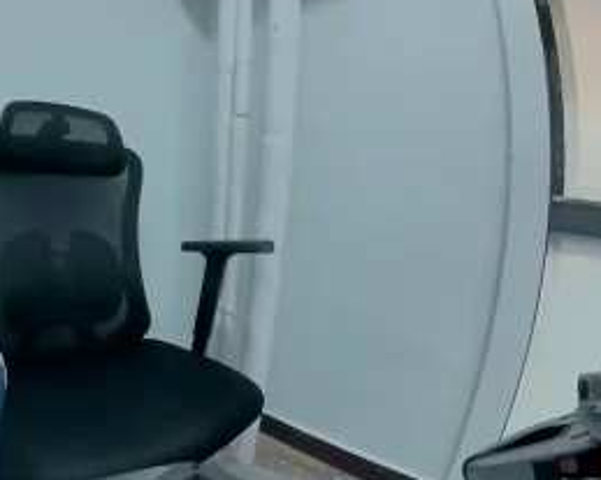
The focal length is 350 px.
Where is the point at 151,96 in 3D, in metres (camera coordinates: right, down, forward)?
(-0.469, -0.505, 1.088)

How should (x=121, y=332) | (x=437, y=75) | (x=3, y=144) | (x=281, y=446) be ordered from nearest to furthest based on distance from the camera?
(x=3, y=144)
(x=121, y=332)
(x=437, y=75)
(x=281, y=446)

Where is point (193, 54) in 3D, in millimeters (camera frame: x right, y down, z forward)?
(-366, -726, 1255)

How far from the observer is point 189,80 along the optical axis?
1.24m

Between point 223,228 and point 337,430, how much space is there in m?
0.72

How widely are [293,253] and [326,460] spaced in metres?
0.67

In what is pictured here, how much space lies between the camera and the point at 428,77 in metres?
0.95

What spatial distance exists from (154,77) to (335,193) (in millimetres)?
716

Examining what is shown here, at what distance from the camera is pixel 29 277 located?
61.2cm

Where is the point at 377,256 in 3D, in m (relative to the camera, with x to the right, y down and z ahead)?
(0.211, 0.042, 1.006)

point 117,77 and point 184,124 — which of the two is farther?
point 184,124

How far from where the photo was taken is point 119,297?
797mm

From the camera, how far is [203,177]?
1.31 m

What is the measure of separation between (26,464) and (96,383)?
0.28 m

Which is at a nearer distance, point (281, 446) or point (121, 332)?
point (121, 332)

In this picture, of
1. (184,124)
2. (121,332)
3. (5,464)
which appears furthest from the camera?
(184,124)

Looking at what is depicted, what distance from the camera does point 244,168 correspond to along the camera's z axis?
971mm

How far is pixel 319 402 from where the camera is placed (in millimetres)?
1064

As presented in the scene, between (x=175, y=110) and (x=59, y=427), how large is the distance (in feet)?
3.64

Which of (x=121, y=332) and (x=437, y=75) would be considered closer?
(x=121, y=332)

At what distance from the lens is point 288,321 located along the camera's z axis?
3.679ft

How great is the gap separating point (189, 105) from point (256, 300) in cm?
79.9

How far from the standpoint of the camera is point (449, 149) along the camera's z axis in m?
0.92
